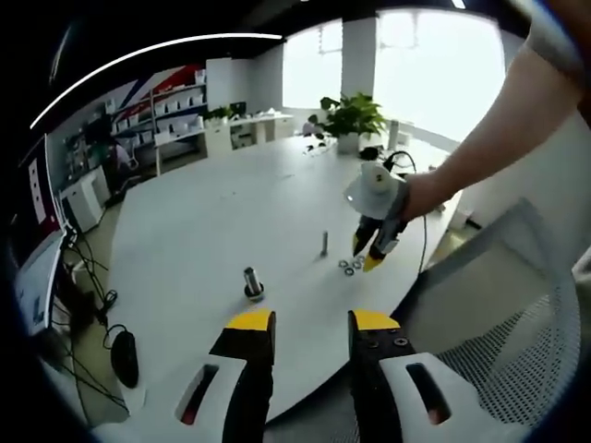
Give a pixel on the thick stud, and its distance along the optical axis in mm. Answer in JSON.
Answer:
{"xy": [252, 282], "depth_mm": 293}

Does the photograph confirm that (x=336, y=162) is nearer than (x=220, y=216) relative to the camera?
No

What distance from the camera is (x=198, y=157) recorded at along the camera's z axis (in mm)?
3501

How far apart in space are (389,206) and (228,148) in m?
2.954

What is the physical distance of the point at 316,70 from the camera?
8.801 feet

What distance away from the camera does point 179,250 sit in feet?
1.308

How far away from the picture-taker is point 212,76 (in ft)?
11.226

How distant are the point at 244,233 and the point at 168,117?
4.967 m

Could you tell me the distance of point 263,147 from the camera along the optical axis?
1151 mm

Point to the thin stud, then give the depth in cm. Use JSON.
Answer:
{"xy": [324, 243], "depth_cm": 38.6}

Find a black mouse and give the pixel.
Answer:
(123, 357)

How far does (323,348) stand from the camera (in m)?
0.249

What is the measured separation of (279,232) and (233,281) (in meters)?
0.167

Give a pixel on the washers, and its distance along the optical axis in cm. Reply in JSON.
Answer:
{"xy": [349, 268], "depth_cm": 37.7}

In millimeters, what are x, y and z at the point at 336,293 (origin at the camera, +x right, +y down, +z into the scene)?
(49, 121, 328)

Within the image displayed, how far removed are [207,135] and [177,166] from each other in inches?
56.14

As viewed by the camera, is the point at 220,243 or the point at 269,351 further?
the point at 220,243

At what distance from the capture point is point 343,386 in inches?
8.13

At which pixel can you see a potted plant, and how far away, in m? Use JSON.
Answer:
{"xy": [351, 115], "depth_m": 0.864}

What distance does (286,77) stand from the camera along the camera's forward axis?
10.559ft

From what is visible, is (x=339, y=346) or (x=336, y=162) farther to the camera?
(x=336, y=162)

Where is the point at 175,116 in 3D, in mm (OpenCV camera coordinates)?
(-3202, -2616, 3349)
